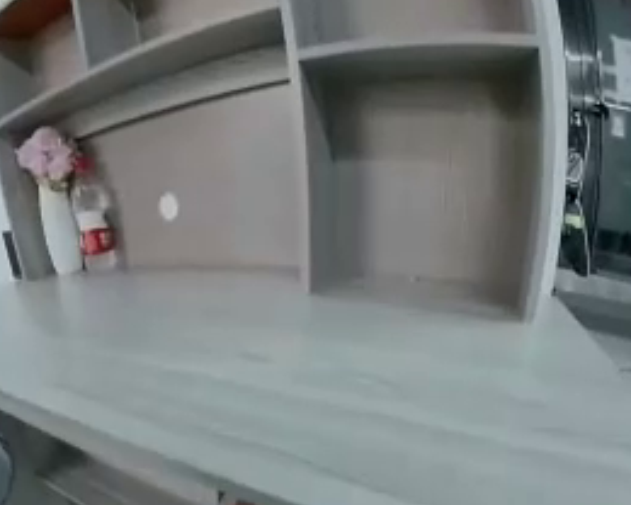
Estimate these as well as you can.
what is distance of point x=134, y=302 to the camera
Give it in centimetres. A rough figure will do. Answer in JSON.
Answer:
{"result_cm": 44}
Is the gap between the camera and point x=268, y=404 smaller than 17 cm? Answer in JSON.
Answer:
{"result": false}
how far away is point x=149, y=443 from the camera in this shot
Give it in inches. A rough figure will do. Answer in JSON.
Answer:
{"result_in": 7}
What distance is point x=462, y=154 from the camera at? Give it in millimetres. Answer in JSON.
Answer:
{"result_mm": 525}
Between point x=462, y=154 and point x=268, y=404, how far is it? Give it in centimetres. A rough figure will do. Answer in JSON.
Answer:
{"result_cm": 44}
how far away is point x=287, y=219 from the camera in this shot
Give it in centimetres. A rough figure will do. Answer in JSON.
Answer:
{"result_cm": 61}
